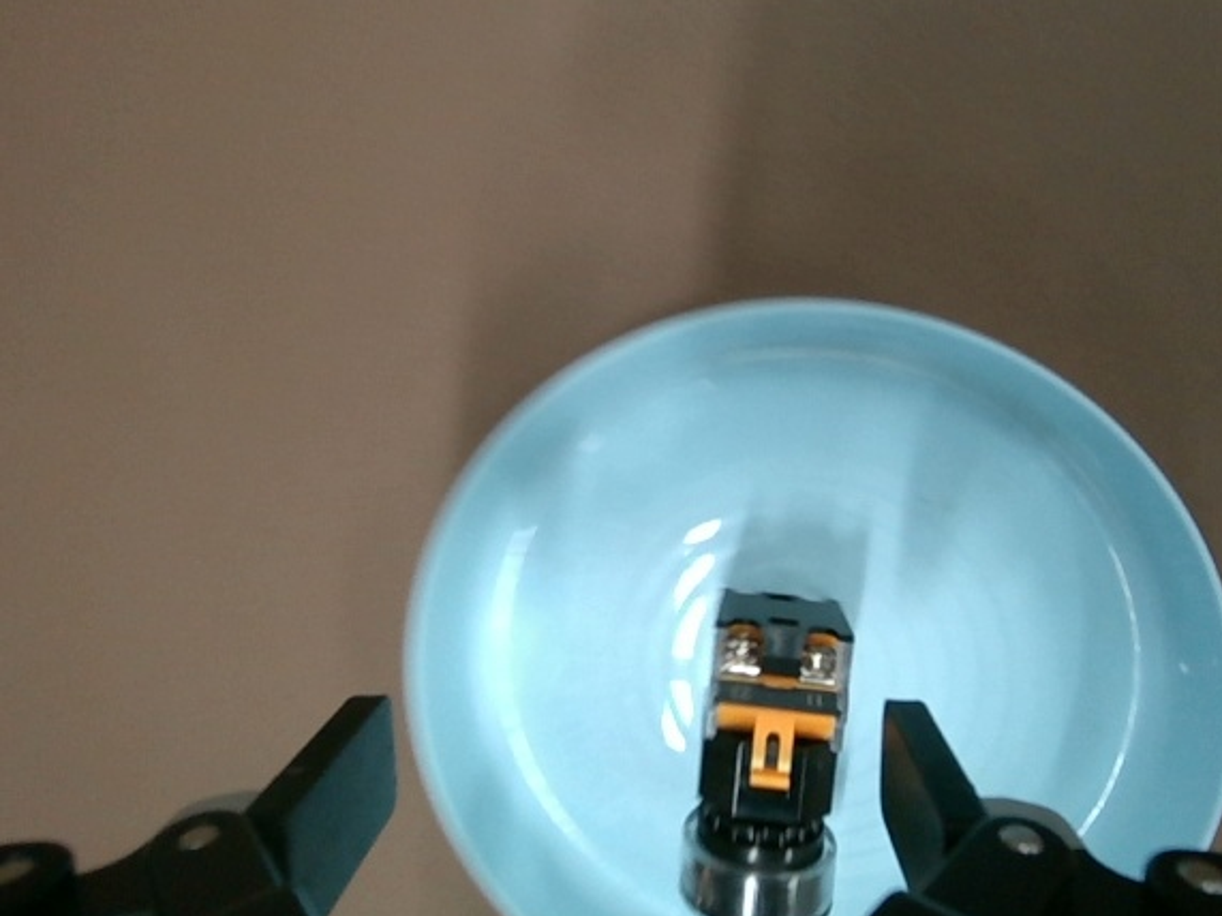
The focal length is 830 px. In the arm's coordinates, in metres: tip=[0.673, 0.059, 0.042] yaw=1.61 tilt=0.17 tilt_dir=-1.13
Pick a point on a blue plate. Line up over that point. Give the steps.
Blue plate: pixel (872, 456)
Where the gripper would land: (672, 666)
Gap right in the picture ≈ 0.046 m
Gap up in the picture ≈ 0.052 m
Picture right, in the arm's axes = (cos(yaw), sin(yaw)) = (cos(1.61), sin(1.61)) = (-0.039, 0.999)
Picture up, in the arm's axes = (-sin(yaw), cos(yaw)) = (-0.999, -0.039)
Move = gap right × picture right + gap up × picture up = 0.046 × (-0.039, 0.999) + 0.052 × (-0.999, -0.039) = (-0.054, 0.044) m
New position = tip + move = (0.673, 0.059) + (-0.054, 0.044) = (0.619, 0.103) m
Length of the move = √((-0.054)² + 0.044²) = 0.070 m
Lined up before moving (within 0.02 m)? 0.070 ≥ 0.02, so no
